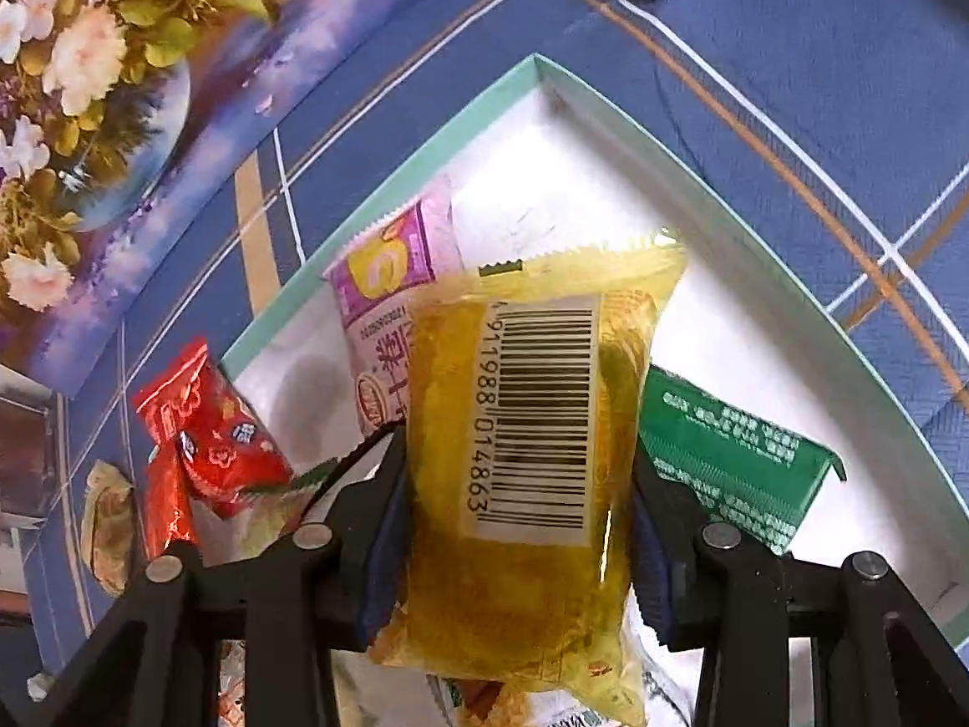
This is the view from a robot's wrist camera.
The translucent yellow snack packet at pixel (x=531, y=358): which way does the green packet at pixel (x=753, y=471) have to move to get there, right or left?
(a) left
(b) right
(a) left
The barcode label stays where it is. Does the green packet at pixel (x=753, y=471) need to be moved left or right to reach it?
(a) left
(b) right
(a) left
If the gripper fingers can only open to 5 centimetres, is the barcode label too wide to fit between them?
(a) Yes
(b) No
(b) No
Direction in the image for moving the green packet at pixel (x=753, y=471) to the translucent yellow snack packet at pixel (x=531, y=358)? Choose up or down.
(a) down
(b) up
(b) up
